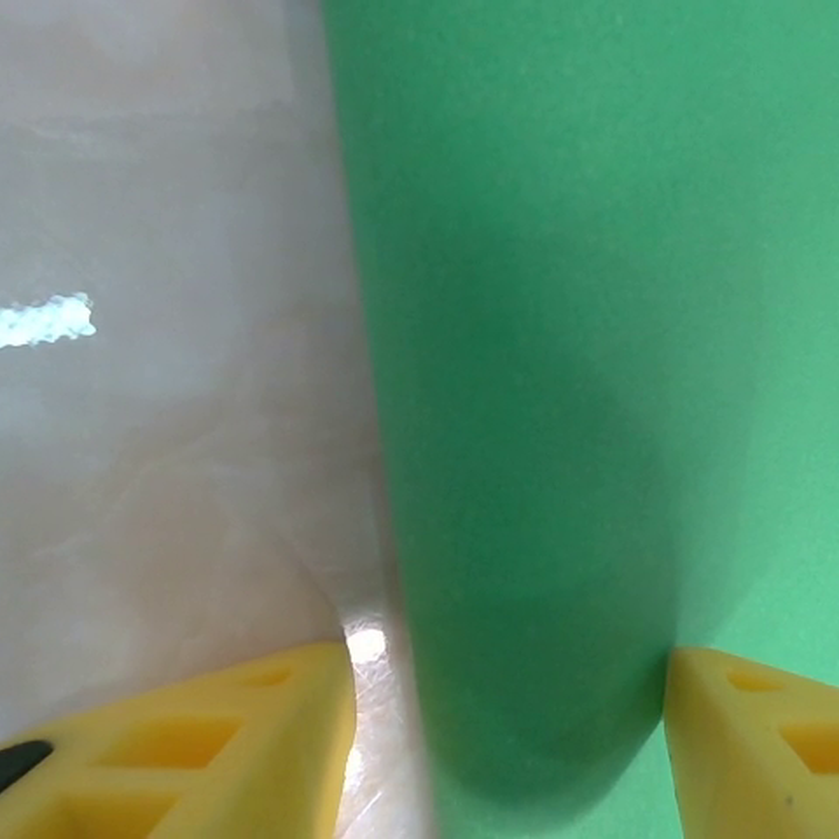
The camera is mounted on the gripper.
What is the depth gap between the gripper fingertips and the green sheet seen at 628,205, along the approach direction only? 0.017 m or so.
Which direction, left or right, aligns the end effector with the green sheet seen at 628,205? The answer is right.
